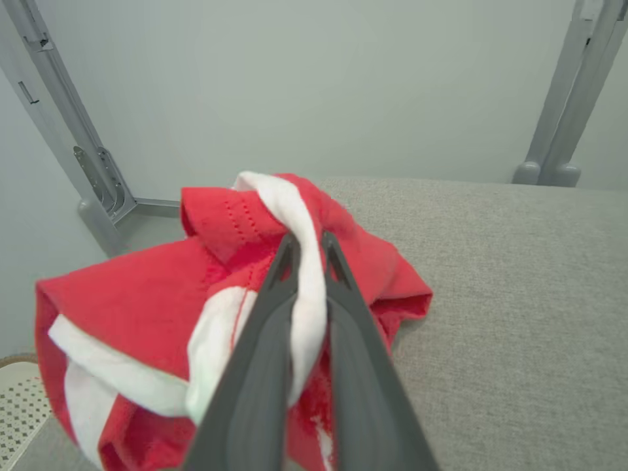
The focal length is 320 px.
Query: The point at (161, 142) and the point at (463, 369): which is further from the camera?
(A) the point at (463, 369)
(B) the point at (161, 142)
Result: B
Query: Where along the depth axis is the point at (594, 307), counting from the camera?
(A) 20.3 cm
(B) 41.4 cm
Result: A
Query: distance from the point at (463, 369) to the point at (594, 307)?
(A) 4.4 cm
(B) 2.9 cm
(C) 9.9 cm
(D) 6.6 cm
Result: C
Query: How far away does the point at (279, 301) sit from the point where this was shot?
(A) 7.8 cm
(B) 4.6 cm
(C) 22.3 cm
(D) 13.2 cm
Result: A
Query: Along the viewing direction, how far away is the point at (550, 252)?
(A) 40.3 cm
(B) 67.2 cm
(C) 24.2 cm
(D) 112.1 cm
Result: C
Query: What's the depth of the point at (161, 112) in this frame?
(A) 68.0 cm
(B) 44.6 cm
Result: A
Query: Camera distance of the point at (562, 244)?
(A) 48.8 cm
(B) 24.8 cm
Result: B
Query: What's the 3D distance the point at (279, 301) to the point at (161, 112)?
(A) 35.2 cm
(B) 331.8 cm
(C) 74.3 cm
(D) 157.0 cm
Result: C
